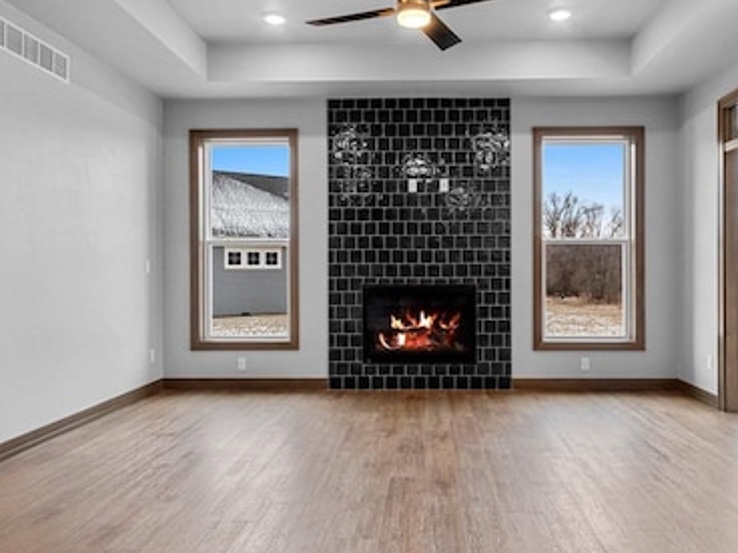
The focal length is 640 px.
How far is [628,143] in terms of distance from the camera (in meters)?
6.22

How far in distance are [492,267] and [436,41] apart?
107 inches

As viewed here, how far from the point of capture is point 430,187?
630 cm

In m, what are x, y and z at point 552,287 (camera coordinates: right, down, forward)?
(1.84, 0.11, 6.30)

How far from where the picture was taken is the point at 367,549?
2.60 meters

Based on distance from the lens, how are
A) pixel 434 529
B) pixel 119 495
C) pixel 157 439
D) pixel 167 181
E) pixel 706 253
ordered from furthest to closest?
pixel 167 181
pixel 706 253
pixel 157 439
pixel 119 495
pixel 434 529

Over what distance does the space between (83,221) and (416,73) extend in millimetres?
2985

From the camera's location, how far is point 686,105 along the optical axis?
588cm

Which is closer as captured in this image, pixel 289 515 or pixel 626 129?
pixel 289 515

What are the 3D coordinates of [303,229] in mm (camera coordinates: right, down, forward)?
(-627, -469, 6405)

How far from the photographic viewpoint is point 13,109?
425 cm

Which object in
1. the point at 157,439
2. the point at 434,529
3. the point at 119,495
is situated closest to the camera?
the point at 434,529

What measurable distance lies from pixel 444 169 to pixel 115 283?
3.15 m

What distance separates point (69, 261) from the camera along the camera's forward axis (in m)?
4.90

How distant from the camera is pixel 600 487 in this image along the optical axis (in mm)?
3298

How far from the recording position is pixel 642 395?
581 cm

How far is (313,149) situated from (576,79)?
257 centimetres

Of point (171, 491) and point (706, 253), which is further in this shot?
point (706, 253)

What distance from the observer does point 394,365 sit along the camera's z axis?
6340 millimetres

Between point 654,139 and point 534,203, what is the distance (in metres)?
1.34

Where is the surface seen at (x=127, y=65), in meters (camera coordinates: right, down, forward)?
(-1.96, -1.74, 5.40)

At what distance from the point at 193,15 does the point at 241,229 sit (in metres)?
2.16
